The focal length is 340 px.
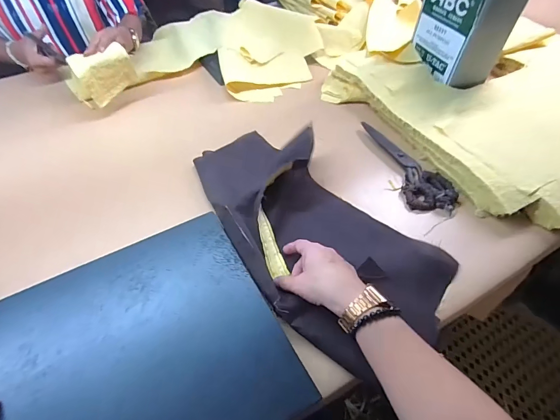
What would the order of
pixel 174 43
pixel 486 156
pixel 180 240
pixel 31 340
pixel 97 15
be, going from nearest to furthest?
1. pixel 31 340
2. pixel 180 240
3. pixel 486 156
4. pixel 97 15
5. pixel 174 43

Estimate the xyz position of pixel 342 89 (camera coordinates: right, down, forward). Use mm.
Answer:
(135, -263, 755)

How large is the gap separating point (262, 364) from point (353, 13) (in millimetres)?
825

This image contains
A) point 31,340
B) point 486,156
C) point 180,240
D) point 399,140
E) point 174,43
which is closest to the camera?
point 31,340

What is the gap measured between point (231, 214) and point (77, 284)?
0.743 ft

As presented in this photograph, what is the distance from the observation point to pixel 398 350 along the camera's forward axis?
1.105ft

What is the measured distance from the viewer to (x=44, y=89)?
72.1 centimetres

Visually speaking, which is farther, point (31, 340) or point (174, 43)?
point (174, 43)

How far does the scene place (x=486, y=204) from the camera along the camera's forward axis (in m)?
0.563

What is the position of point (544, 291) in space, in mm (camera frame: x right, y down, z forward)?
(991, 306, 1343)

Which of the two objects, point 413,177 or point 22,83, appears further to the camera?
point 22,83

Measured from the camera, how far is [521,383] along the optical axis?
2.586ft

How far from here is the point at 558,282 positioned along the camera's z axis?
1308 millimetres

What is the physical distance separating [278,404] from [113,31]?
28.45 inches

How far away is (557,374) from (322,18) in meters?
0.993

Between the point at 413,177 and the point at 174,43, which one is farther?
the point at 174,43

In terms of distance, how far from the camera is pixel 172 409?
1.213 feet

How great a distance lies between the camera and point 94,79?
623 millimetres

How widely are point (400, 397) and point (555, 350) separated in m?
0.727

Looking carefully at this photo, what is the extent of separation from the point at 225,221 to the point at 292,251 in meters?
0.109

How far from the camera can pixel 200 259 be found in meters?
0.473

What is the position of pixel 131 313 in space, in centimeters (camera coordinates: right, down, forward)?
(-18.5, 12.9, 41.2)

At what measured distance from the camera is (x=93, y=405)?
1.176 feet
